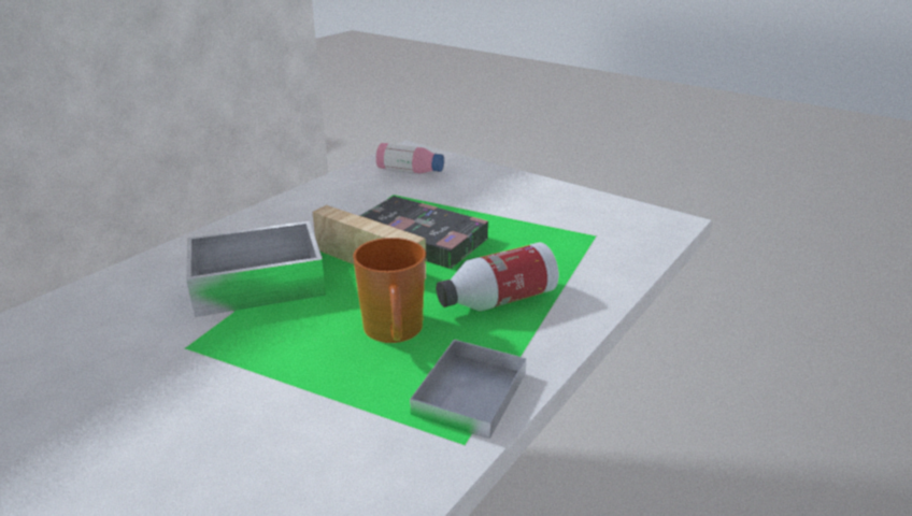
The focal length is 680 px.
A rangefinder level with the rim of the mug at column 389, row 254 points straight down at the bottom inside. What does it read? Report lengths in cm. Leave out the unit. 8.9
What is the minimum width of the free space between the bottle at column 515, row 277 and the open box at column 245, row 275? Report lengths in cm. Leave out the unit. 13.7
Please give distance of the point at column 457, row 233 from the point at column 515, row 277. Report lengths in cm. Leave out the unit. 15.3
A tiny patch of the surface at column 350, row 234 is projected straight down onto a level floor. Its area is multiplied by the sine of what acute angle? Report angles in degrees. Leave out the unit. 0
